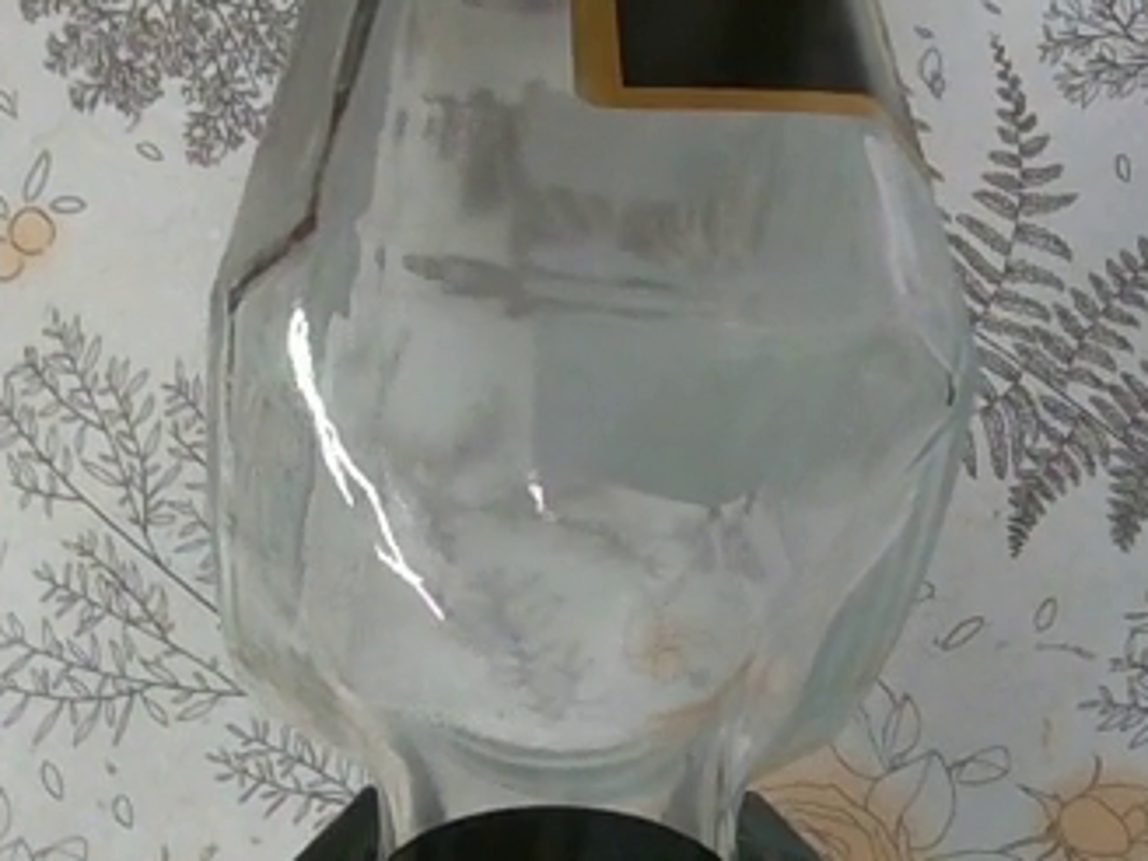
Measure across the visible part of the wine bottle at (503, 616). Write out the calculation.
True size ≈ 6.2 cm
Edge pixels: (222, 616), (904, 616)
Size in the image = 904 - 222 = 682 px
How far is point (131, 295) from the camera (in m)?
0.297
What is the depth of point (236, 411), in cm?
13.3
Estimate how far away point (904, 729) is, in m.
0.274
